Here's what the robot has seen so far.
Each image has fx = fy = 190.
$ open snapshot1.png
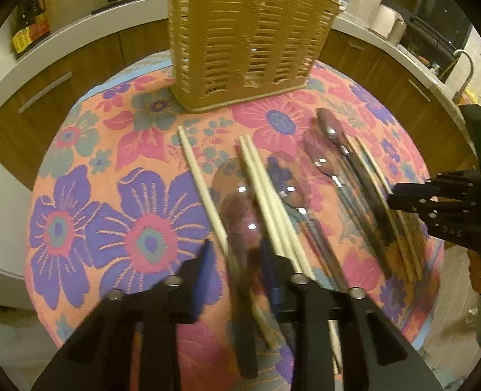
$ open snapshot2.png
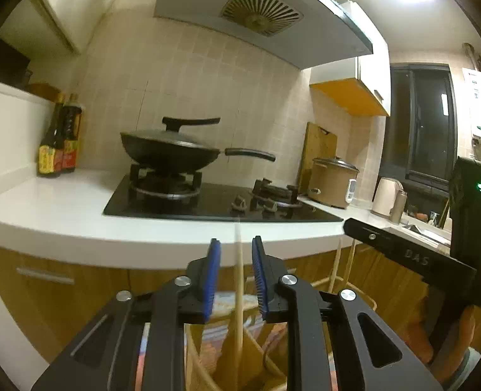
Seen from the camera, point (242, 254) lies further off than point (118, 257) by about 96 millimeters.
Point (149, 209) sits 377 millimeters from the camera.
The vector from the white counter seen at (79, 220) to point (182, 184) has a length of 350 millimeters.
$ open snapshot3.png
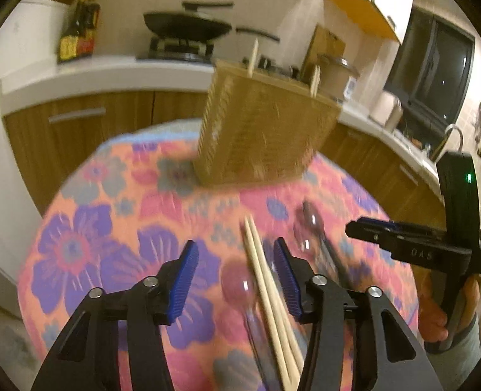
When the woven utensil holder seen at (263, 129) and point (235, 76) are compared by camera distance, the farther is the woven utensil holder seen at (263, 129).
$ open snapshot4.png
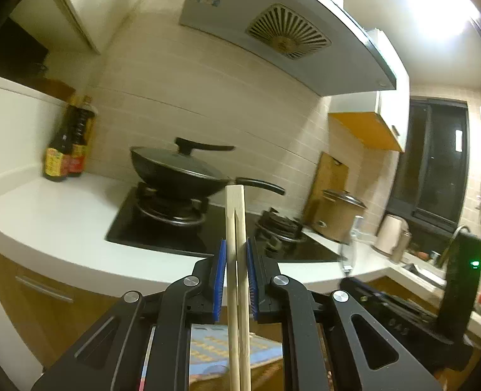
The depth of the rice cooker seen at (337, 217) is 877 millimeters.
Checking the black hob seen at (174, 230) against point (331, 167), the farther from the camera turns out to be point (331, 167).
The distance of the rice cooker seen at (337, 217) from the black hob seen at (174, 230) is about 780 millimeters.
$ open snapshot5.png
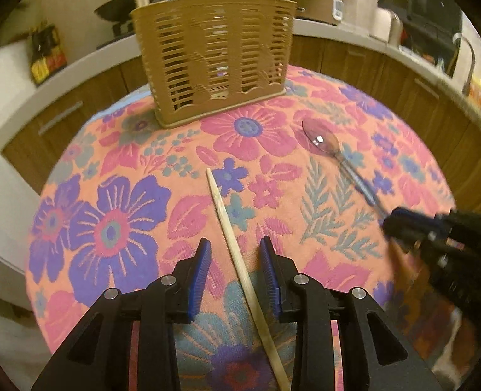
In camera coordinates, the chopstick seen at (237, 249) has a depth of 126 millimeters.
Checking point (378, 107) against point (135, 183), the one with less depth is point (135, 183).
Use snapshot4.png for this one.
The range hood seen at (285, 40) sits 596 millimeters from the camera.
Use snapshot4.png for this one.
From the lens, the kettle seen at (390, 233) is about 901 millimeters away.
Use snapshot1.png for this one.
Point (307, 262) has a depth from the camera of 128 millimeters.
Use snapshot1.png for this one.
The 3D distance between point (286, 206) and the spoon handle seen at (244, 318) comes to 92 millimeters.
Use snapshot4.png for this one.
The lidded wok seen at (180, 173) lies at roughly 425 millimeters from the camera.
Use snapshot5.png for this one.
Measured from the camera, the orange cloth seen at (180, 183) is 161 millimeters away.
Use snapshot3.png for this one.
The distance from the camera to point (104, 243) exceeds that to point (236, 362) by 35 millimeters.
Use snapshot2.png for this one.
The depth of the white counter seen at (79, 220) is 242 millimeters.
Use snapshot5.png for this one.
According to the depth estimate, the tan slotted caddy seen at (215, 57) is 165 millimeters from the camera.
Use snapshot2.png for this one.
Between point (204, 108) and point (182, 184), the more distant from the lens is point (204, 108).
